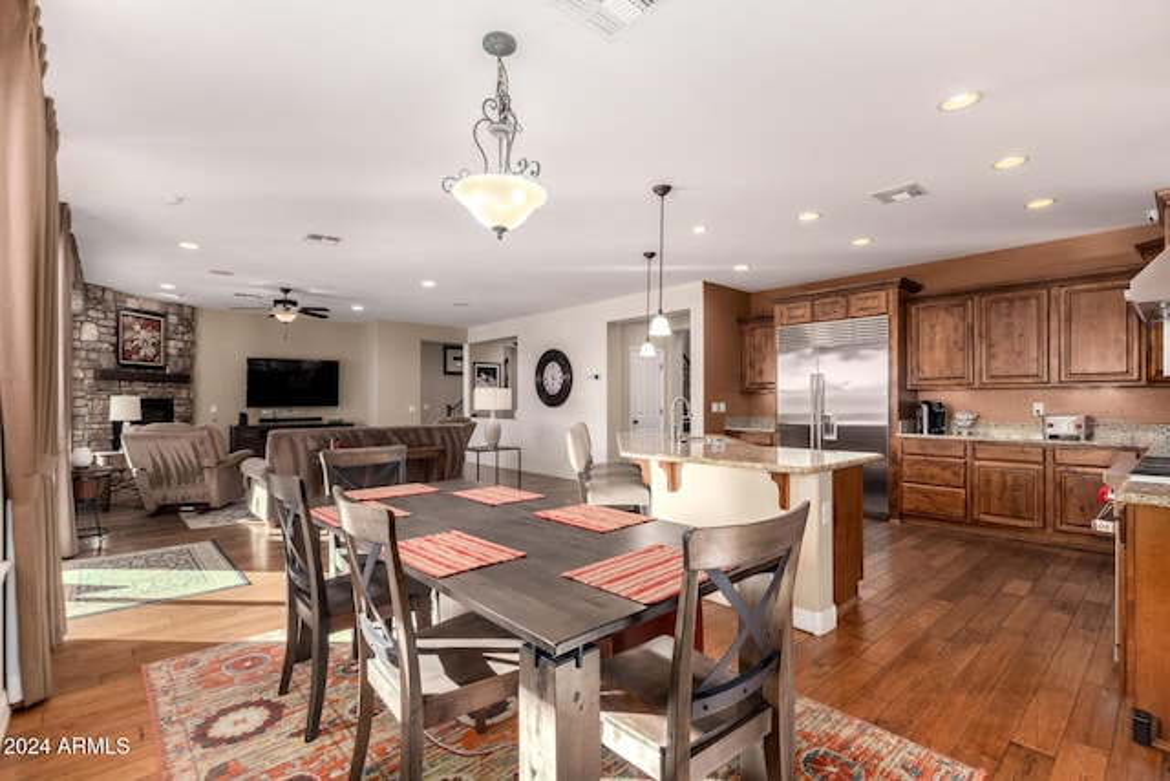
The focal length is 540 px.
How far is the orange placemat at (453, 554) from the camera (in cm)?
165.6
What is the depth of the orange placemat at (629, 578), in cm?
146.5
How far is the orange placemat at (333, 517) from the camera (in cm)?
210.9
